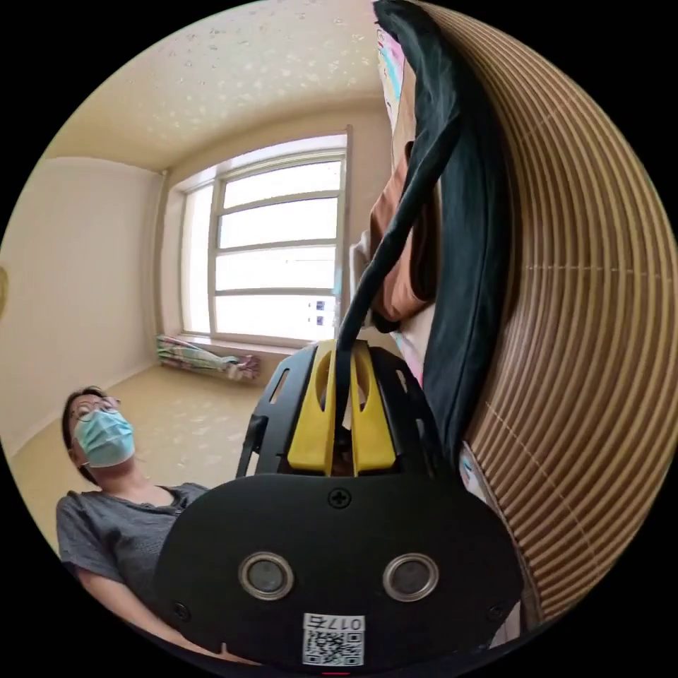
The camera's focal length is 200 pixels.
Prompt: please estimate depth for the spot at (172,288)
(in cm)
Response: The camera is 218.0 centimeters from the spot at (172,288).

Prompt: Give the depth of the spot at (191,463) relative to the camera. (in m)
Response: It's about 1.123 meters away.

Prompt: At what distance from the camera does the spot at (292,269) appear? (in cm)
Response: I'd say 193.0 centimeters.

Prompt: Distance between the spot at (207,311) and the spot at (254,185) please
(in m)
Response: My estimate is 1.704 meters.

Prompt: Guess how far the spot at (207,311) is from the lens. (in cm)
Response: About 229.3 centimeters.

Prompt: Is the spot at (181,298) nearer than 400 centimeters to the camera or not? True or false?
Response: True

